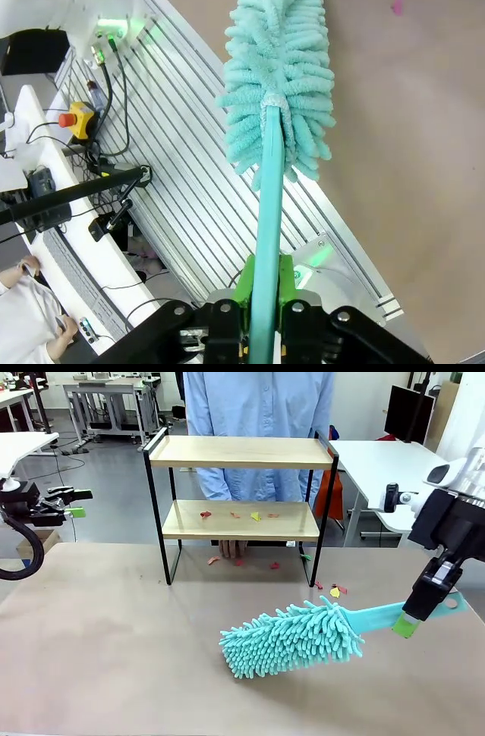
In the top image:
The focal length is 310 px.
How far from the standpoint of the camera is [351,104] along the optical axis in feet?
1.125

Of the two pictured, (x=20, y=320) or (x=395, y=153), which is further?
(x=20, y=320)

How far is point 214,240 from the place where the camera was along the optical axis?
65.3 centimetres

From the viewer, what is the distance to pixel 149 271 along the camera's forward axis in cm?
72.4

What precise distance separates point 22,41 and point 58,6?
1368 mm

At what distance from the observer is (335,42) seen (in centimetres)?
33.0

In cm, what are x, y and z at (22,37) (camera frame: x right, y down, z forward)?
(-126.8, -84.4, 131.0)

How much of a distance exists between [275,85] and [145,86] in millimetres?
542

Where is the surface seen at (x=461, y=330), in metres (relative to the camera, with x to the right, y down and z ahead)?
(0.318, 0.214, 0.326)

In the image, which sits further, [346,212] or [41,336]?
[41,336]

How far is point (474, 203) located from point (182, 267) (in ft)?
2.046

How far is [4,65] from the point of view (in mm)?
1330

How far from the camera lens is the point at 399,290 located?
36.7 centimetres

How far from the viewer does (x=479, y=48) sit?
0.792 ft

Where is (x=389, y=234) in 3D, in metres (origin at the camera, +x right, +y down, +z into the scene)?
(0.188, 0.066, 0.359)

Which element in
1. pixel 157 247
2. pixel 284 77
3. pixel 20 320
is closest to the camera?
pixel 284 77

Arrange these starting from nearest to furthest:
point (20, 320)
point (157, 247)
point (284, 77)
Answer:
point (284, 77) < point (157, 247) < point (20, 320)

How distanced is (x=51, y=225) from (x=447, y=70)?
0.895 meters

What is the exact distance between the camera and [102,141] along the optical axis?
0.737m

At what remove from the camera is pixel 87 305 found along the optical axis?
82.4 centimetres

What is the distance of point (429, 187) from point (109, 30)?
0.667 meters

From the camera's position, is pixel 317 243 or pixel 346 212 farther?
pixel 317 243

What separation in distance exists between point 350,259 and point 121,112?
0.591m
